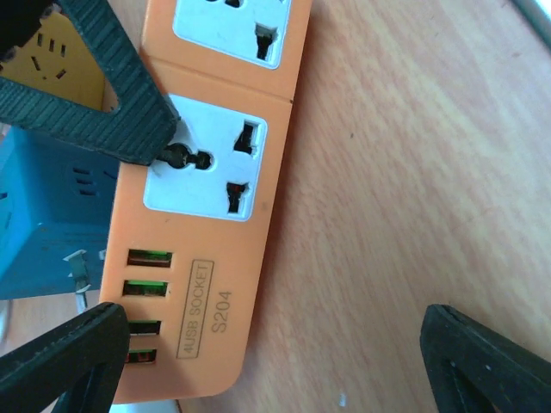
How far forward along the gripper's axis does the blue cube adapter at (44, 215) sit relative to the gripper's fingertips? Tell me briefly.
Roughly 3.8 centimeters.
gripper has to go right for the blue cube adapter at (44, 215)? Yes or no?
no
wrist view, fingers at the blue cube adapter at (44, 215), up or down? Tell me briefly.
Go up.
